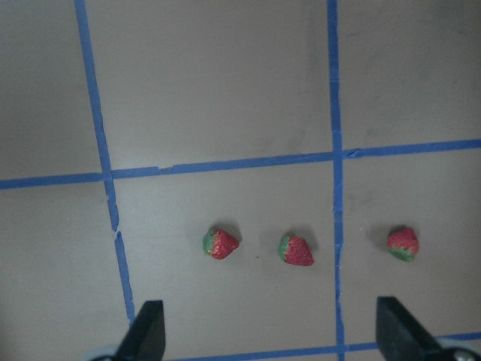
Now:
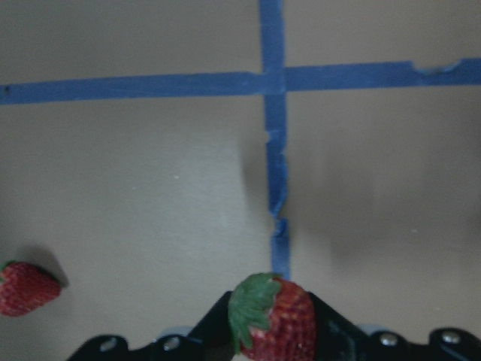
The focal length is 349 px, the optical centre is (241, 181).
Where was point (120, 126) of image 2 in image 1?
[39, 198]
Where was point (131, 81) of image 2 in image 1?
[44, 178]
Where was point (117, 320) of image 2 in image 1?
[41, 299]
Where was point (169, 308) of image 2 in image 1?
[70, 286]
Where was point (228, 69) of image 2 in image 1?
[87, 172]
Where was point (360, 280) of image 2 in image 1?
[157, 255]
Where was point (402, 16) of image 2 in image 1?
[150, 151]
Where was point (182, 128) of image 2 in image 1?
[69, 197]
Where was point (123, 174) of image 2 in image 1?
[42, 220]
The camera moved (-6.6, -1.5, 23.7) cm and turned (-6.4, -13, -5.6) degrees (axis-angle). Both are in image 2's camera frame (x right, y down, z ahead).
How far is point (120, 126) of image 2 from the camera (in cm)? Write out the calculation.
In image 1: (39, 198)
Lens distortion: small
Corrected for the turn = (39, 198) rotated by (6.4, 13, 5.6) degrees = (135, 145)
Parallax in y = 145 - 126 = 19 px
Pixels from centre = 145 - 181 = -36 px
Depth = (focal length * move down - pixels from centre * move ahead) / parallax = (349 * (-1.5) - (-36) * 23.7) / 19 = (-523.5 - (-853.2)) / 19 = 329.7 / 19 = 17.4 cm
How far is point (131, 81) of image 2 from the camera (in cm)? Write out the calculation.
In image 1: (44, 178)
Lens distortion: small
Corrected for the turn = (44, 178) rotated by (6.4, 13, 5.6) degrees = (140, 127)
Parallax in y = 127 - 81 = 46 px
Pixels from centre = 127 - 181 = -54 px
Depth = (focal length * move down - pixels from centre * move ahead) / parallax = (349 * (-1.5) - (-54) * 23.7) / 46 = (-523.5 - (-1279.8)) / 46 = 756.3 / 46 = 16.4 cm
